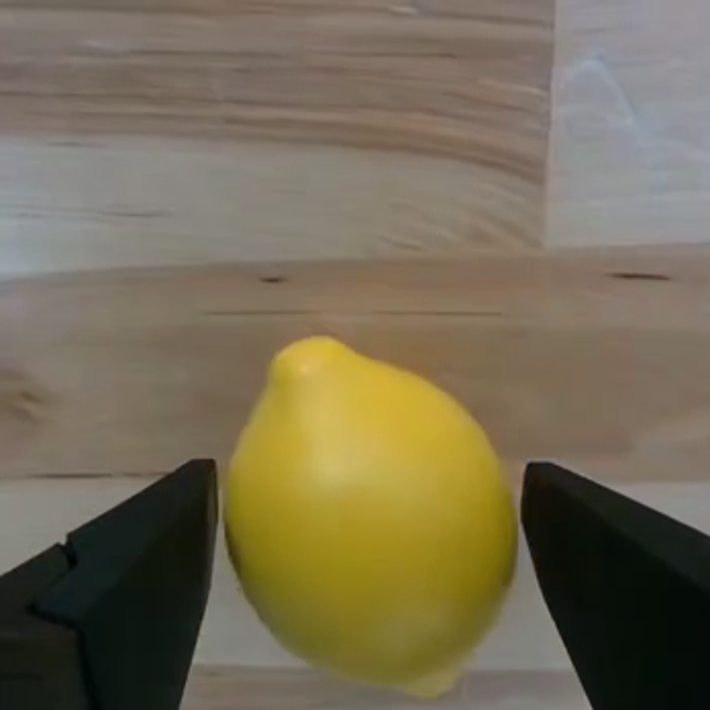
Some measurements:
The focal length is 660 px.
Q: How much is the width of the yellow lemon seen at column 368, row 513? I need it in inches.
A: It's about 2.0 in across.
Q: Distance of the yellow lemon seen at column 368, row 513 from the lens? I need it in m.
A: 0.101 m.
